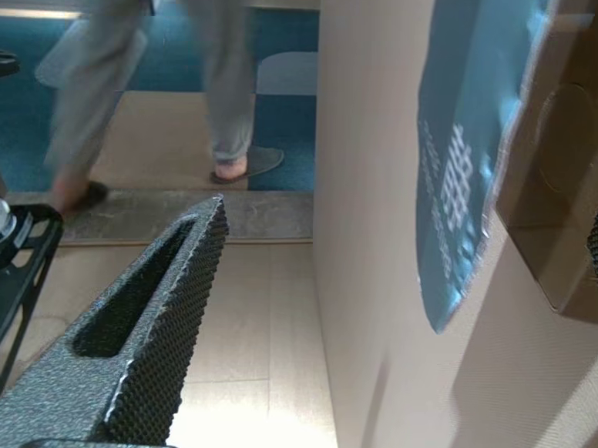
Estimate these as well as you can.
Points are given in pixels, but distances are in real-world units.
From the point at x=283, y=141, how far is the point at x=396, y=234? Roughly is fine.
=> approx. 1447 millimeters
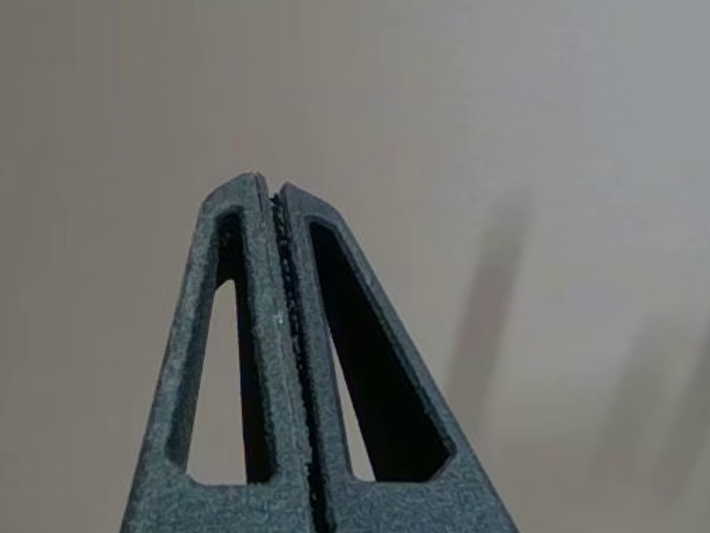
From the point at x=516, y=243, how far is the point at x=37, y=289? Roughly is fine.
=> approx. 288 millimeters
